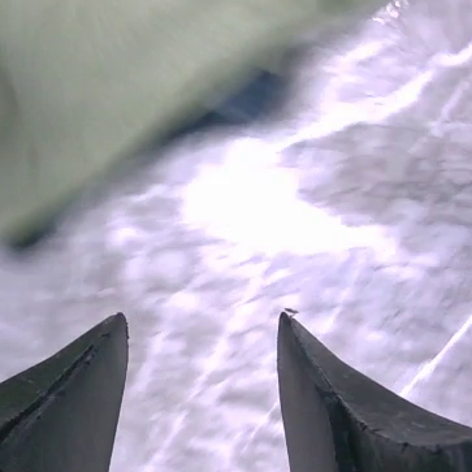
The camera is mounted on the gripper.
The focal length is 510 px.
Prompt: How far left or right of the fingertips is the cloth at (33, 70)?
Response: 8 centimetres left or so.

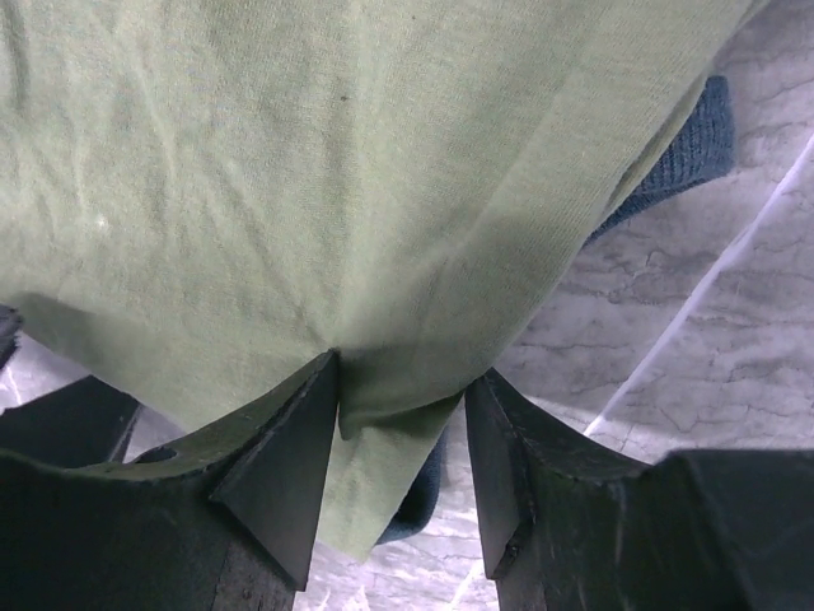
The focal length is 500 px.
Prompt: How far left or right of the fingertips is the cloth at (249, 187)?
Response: 5 centimetres left or so.

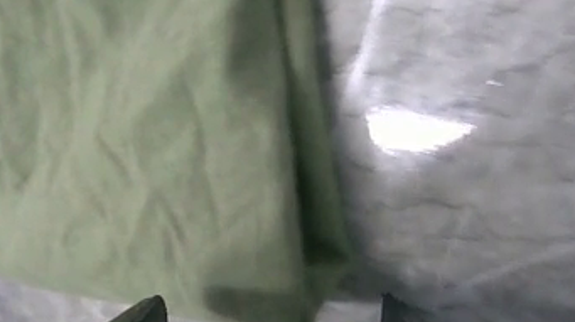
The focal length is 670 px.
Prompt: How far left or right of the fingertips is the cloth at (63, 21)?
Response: 6 centimetres left or so.

